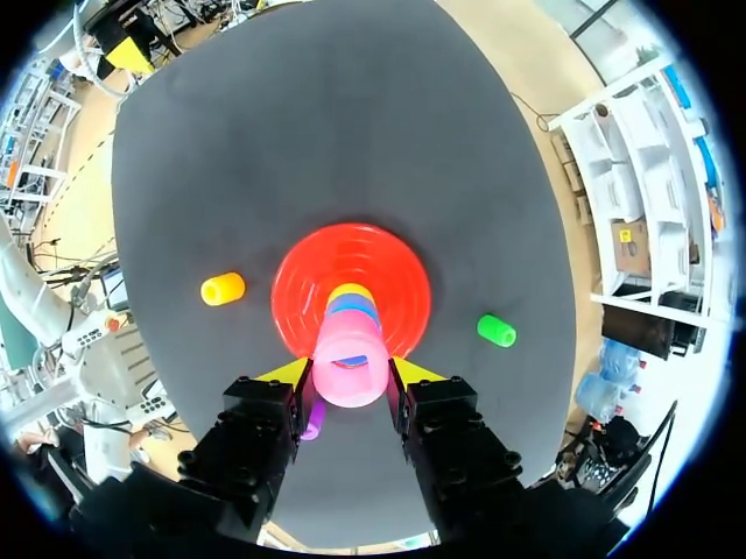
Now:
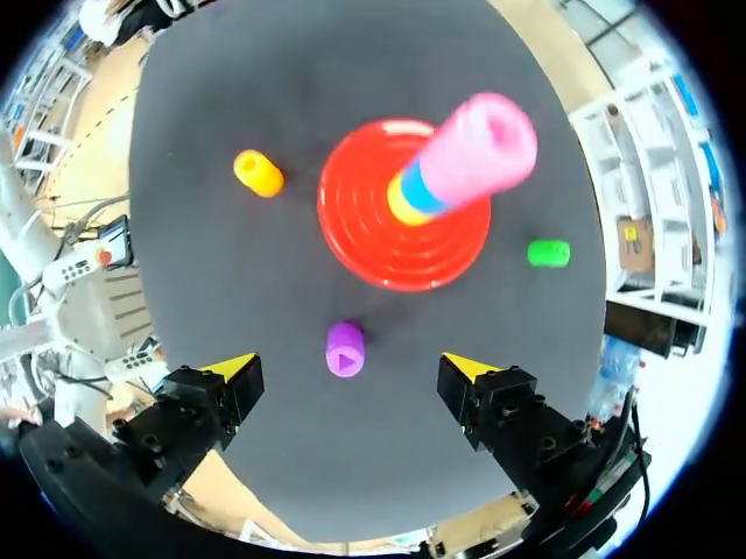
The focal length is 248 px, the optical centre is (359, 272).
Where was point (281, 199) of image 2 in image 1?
[244, 304]
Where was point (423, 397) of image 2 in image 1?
[382, 445]
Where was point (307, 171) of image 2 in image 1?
[262, 279]
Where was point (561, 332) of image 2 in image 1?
[517, 386]
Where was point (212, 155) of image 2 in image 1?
[184, 259]
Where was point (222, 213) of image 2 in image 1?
[202, 313]
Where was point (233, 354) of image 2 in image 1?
hidden
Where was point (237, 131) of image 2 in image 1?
[200, 236]
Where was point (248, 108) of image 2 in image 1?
[206, 212]
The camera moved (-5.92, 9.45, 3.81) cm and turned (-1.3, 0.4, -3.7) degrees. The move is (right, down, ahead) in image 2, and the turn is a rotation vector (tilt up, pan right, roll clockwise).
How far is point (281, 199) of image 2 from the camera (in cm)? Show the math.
In image 1: (244, 304)
Lens distortion: too large to triangulate
Depth by eye ≈ 22.7 cm
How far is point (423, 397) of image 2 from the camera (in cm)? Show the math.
In image 1: (382, 445)
Lens distortion: too large to triangulate
Depth by eye ≈ 24.9 cm
